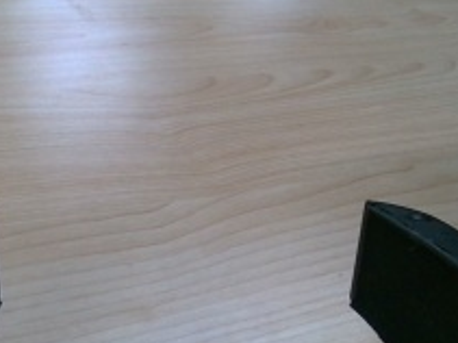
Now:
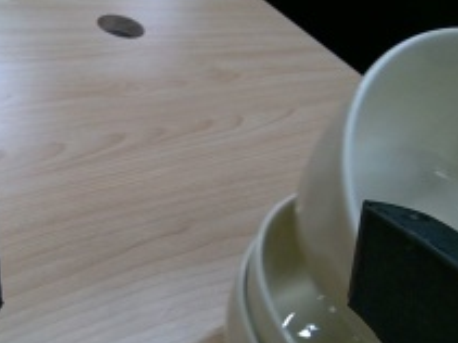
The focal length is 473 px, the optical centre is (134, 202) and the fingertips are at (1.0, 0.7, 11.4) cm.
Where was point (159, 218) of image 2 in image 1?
[380, 154]
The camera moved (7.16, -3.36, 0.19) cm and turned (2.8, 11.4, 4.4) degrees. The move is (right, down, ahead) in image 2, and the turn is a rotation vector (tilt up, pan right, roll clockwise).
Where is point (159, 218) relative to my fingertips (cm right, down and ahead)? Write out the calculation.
Same point in image 1: (380, 154)
Lens distortion: small
Without the rotation = (380, 154) rotated by (-2.8, -11.4, -4.4) degrees = (267, 166)
Parallax in x = 267 - 159 = 108 px
Pixels from centre = 267 - 134 = 133 px
Depth = (focal length * move right - pixels from centre * move ahead) / parallax = (473 * 7.16 - 133 * 0.19) / 108 = (3386.68 - 25.27) / 108 = 3361.41 / 108 = 31.1 cm
Right of the camera = (x - centre x) * depth / focal length = (159 - 134) * 31.1 / 473 = 1.6 cm
Down from the camera = (y - centre y) * depth / focal length = (218 - 202) * 31.1 / 473 = 1.1 cm
Offset = (right, down, depth) - fingertips = (1.6, 1.1, 31.1) - (1.0, 0.7, 11.4) = (0.6, 0.4, 19.7) cm
If I closed now, would that point be between the fingertips? no
